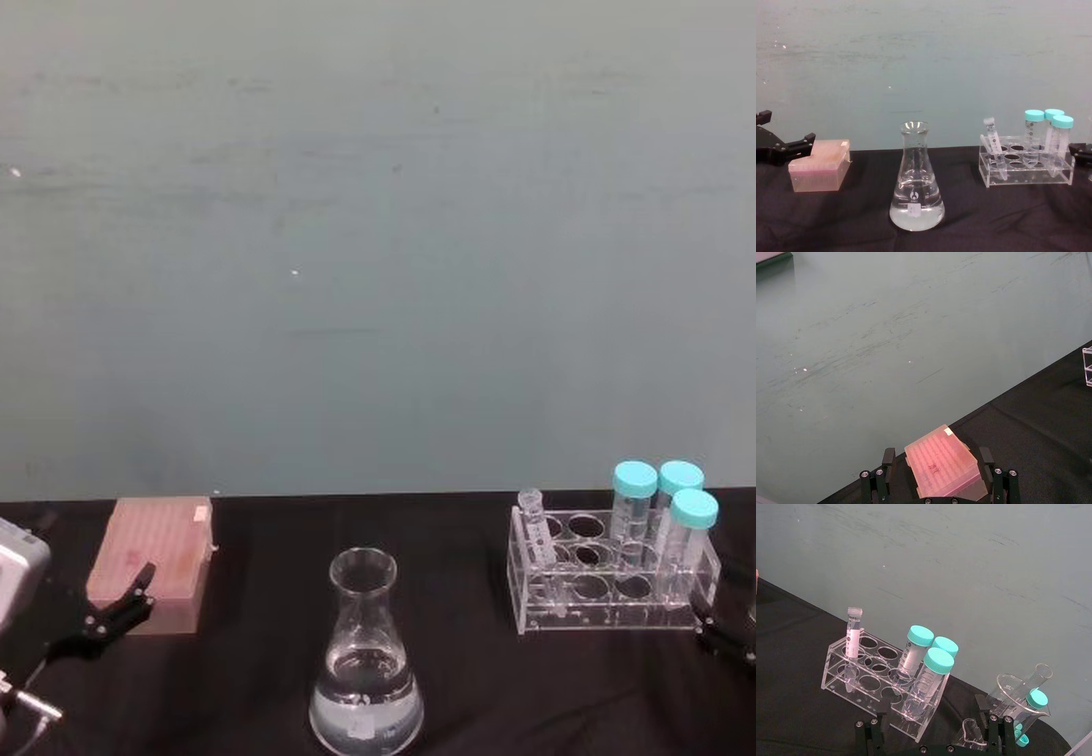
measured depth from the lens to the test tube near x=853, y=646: 0.276 metres
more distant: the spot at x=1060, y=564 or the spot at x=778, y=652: the spot at x=1060, y=564
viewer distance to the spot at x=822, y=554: 0.821 metres
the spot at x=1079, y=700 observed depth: 0.703 metres
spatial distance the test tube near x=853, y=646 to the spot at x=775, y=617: 0.243 metres
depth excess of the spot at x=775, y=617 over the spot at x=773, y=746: 0.172 metres
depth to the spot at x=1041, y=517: 0.570 metres
